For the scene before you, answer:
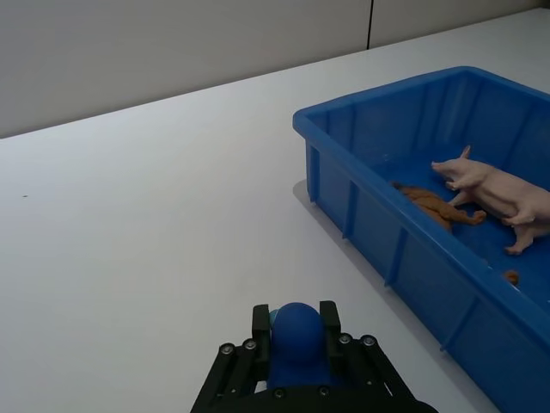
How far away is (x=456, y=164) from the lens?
0.258 meters

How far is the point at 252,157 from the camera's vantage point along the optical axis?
12.66 inches

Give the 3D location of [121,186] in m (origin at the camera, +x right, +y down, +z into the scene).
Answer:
(-0.134, -0.013, 0.293)

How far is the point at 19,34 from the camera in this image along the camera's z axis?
13.23 inches

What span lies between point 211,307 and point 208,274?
0.025 meters

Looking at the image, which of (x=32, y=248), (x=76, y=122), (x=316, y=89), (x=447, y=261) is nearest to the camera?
(x=447, y=261)

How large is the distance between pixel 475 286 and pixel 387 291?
0.085 meters

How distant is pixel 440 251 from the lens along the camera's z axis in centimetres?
14.1

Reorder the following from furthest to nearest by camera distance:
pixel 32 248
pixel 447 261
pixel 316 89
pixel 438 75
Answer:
pixel 316 89 > pixel 438 75 > pixel 32 248 > pixel 447 261

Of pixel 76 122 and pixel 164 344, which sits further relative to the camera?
pixel 76 122

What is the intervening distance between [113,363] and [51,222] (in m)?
0.138

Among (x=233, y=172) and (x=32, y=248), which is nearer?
(x=32, y=248)

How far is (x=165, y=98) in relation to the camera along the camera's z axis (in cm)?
44.3

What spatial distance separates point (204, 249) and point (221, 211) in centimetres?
3.9

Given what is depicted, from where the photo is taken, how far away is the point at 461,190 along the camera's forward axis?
25.6cm

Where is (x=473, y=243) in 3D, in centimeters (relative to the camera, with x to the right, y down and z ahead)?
(13.4, 2.9, 22.9)

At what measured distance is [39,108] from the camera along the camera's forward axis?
0.382 metres

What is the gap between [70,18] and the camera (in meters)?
0.348

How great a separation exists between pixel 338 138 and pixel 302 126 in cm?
4.8

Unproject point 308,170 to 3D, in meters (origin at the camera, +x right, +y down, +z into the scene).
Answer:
(0.024, -0.023, 0.255)

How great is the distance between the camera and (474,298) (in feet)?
0.458

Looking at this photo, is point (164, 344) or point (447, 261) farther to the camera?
point (164, 344)

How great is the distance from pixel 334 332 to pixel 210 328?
0.078 meters
